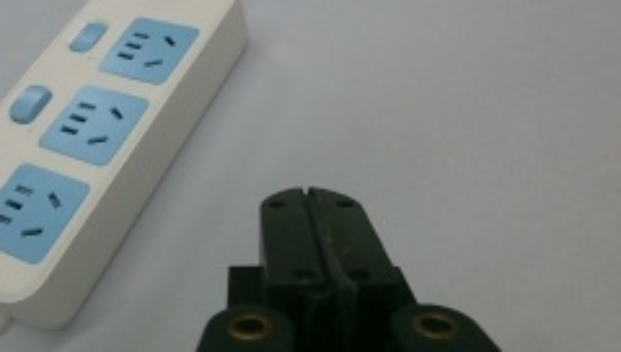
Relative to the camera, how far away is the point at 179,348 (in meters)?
0.191

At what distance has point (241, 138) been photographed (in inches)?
9.57

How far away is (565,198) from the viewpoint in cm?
21.5

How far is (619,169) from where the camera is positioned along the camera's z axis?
22.1cm

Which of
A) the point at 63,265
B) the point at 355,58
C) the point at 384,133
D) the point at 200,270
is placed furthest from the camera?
the point at 355,58

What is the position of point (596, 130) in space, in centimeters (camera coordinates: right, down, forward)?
(11.2, -1.8, 23.2)

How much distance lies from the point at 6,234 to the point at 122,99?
67 millimetres

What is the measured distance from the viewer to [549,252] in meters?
0.203

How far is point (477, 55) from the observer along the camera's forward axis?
10.28 inches

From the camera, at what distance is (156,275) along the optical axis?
20.8 cm

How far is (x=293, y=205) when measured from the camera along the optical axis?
0.118 metres

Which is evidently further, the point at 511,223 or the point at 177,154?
the point at 177,154

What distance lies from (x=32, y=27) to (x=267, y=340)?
29.3 cm

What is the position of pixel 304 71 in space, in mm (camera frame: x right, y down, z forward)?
(-4, -48, 264)

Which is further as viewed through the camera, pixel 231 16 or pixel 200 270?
pixel 231 16

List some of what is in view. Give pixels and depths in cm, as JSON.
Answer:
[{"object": "power strip", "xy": [81, 141], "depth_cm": 20.7}]

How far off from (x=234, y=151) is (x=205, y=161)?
13mm

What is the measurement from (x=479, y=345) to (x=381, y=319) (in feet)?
0.050
